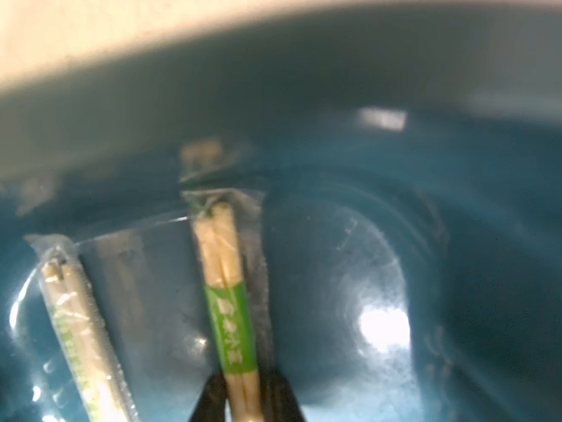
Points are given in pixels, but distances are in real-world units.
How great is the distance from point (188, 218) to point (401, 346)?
0.070 meters

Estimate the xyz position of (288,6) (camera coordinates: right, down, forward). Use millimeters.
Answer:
(1, -47, 73)

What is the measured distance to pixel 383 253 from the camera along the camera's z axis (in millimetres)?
80

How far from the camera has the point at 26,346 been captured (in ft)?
0.266

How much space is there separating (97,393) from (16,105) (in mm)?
85

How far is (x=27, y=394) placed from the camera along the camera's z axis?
3.27 inches

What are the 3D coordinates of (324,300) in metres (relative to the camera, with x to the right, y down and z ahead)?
(0.012, 0.024, 0.084)

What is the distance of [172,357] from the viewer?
3.40 inches

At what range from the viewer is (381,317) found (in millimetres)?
84

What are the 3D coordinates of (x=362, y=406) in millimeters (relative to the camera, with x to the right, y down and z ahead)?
(25, 57, 90)

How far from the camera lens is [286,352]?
0.087m

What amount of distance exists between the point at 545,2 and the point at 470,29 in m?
0.015

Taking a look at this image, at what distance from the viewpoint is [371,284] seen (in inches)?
3.24

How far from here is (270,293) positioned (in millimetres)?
82

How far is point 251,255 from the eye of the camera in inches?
3.11

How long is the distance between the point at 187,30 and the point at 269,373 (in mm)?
94

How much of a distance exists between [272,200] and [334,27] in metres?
0.042

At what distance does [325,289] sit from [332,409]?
0.039m
